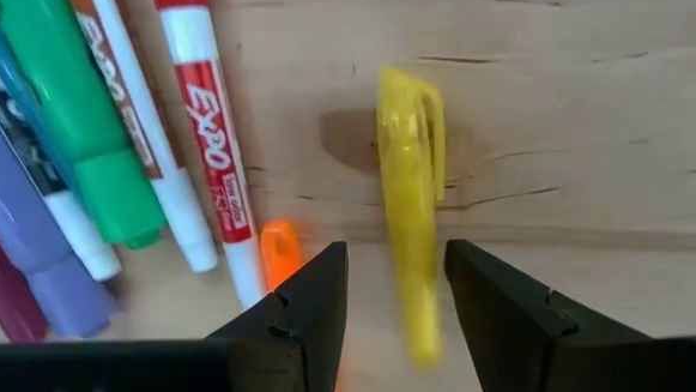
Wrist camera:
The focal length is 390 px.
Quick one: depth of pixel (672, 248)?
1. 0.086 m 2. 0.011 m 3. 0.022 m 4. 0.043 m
1. 0.086 m
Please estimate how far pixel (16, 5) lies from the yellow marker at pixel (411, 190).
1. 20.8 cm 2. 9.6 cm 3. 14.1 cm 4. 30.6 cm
2. 9.6 cm
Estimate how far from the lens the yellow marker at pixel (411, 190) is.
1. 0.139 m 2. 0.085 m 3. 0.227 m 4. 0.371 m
2. 0.085 m
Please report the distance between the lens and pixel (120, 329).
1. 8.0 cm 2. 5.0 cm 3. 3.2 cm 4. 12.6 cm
4. 12.6 cm
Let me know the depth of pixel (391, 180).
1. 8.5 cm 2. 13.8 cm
1. 8.5 cm
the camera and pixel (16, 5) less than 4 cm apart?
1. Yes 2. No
2. No
